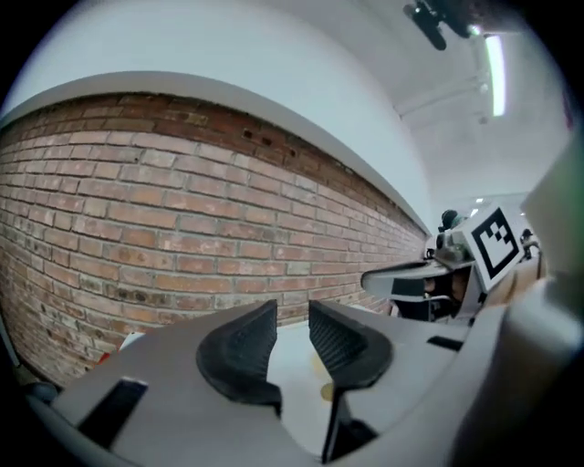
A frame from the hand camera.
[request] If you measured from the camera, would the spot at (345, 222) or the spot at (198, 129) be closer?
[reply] the spot at (198, 129)
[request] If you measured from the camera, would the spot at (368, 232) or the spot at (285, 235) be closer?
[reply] the spot at (285, 235)
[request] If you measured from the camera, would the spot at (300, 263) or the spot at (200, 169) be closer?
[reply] the spot at (200, 169)
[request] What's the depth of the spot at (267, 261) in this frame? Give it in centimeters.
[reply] 47.4 centimeters
